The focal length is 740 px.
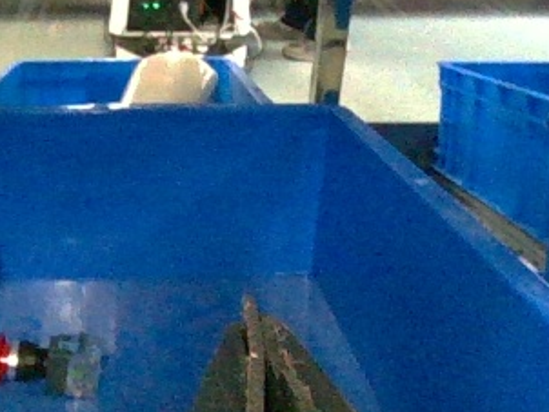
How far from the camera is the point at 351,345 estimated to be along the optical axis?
608 millimetres

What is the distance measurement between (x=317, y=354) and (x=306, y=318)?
0.054 meters

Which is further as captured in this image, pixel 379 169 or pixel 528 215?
pixel 528 215

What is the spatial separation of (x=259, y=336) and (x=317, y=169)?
60.7cm

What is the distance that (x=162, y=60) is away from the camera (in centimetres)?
101.4

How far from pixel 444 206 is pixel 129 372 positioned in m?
0.279

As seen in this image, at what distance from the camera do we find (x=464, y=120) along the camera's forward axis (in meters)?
1.089

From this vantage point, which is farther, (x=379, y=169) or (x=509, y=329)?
(x=379, y=169)

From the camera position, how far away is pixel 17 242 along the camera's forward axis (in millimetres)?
675

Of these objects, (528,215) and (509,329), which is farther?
(528,215)

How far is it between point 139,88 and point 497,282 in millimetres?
698

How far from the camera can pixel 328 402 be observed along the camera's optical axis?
0.083 metres

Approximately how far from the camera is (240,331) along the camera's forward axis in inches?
3.82

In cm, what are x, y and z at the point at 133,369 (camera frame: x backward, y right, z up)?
(-58.0, -11.3, -13.1)

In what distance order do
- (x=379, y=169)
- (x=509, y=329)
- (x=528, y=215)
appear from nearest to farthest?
1. (x=509, y=329)
2. (x=379, y=169)
3. (x=528, y=215)

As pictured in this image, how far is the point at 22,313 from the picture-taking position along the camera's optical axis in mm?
641

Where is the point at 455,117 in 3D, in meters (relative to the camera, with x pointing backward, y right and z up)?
(-1.115, 0.263, 0.133)

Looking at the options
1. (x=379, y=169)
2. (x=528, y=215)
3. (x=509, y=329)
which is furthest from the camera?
(x=528, y=215)

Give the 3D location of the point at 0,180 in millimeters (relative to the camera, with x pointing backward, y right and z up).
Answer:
(-652, -252, 24)

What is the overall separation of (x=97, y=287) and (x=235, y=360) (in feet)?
2.046

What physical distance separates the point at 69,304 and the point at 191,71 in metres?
0.450

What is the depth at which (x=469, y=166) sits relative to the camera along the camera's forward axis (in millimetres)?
1075

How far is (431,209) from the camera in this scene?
18.13 inches
